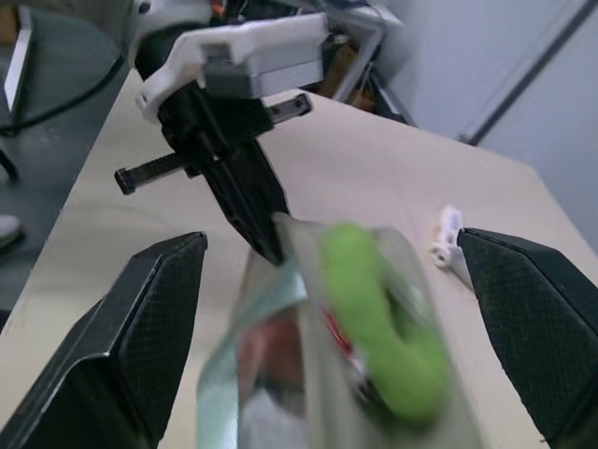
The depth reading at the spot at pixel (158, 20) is 20.1cm.
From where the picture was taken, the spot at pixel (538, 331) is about 7.0cm away.
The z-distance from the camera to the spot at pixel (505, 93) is 98.6cm.
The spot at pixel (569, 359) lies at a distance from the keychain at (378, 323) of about 7.7cm.
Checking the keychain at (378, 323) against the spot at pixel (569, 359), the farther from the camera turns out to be the keychain at (378, 323).
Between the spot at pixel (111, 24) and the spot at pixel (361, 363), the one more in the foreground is the spot at pixel (361, 363).
